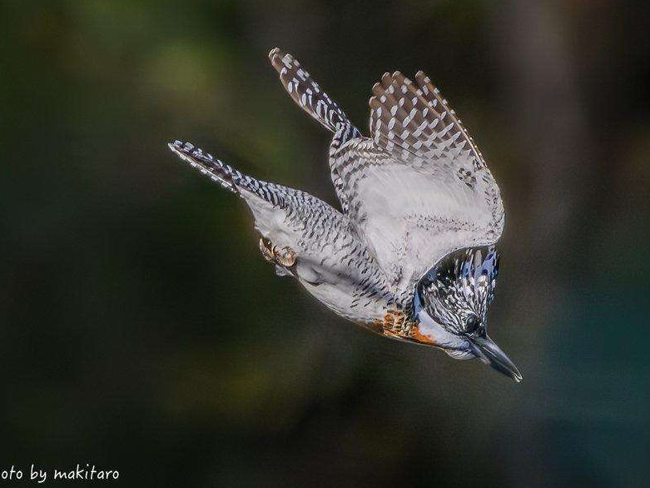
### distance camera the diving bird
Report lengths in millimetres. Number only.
719

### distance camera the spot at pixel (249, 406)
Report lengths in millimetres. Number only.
923

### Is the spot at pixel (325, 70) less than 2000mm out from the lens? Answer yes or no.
yes

